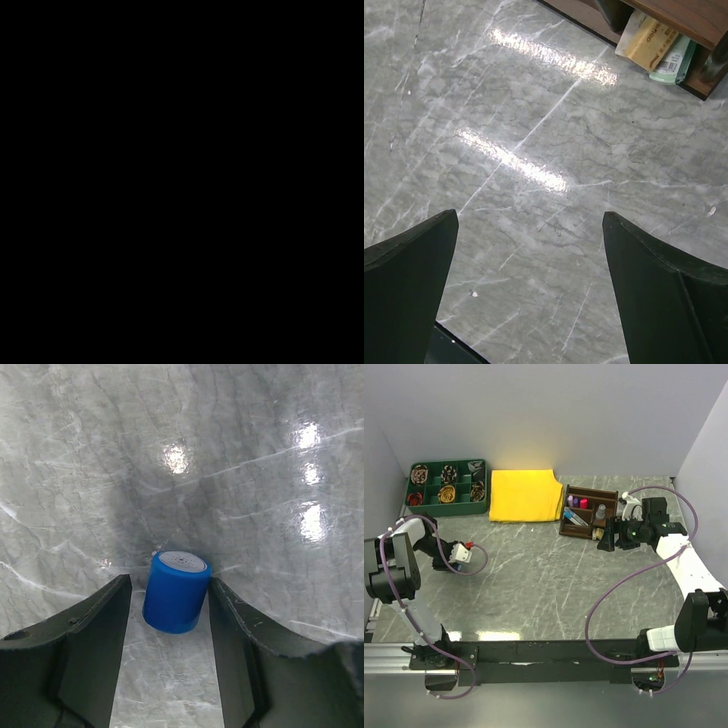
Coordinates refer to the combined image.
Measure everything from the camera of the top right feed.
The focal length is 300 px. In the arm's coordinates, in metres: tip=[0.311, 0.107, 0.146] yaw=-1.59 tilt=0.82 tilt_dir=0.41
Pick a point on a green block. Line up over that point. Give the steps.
Green block: pixel (673, 67)
Spot straight below the gripper: (594, 181)
Gap right in the image ≈ 0.061 m
Gap up in the image ≈ 0.087 m
Image right, in the arm's axes = (cos(yaw), sin(yaw)) = (cos(-1.59), sin(-1.59)) = (-0.019, -1.000)
Image up, in the arm's axes = (-sin(yaw), cos(yaw)) = (1.000, -0.019)
Move = gap right × image right + gap up × image up = 0.061 × (-0.019, -1.000) + 0.087 × (1.000, -0.019) = (0.086, -0.063) m
New position = tip + move = (0.311, 0.107) + (0.086, -0.063) = (0.397, 0.044) m
Distance to move = √(0.086² + (-0.063)²) = 0.107 m
Lined up already (within 0.02 m)? 0.107 ≥ 0.02, so no
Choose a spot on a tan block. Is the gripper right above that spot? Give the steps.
Tan block: pixel (646, 42)
Spot straight below the gripper: (594, 181)
Gap right in the image ≈ 0.045 m
Gap up in the image ≈ 0.101 m
Image right, in the arm's axes = (cos(yaw), sin(yaw)) = (cos(-1.59), sin(-1.59)) = (-0.019, -1.000)
Image up, in the arm's axes = (-sin(yaw), cos(yaw)) = (1.000, -0.019)
Move = gap right × image right + gap up × image up = 0.045 × (-0.019, -1.000) + 0.101 × (1.000, -0.019) = (0.100, -0.047) m
New position = tip + move = (0.311, 0.107) + (0.100, -0.047) = (0.411, 0.060) m
Distance to move = √(0.100² + (-0.047)²) = 0.110 m
Lined up (within 0.02 m)? 0.110 ≥ 0.02, so no
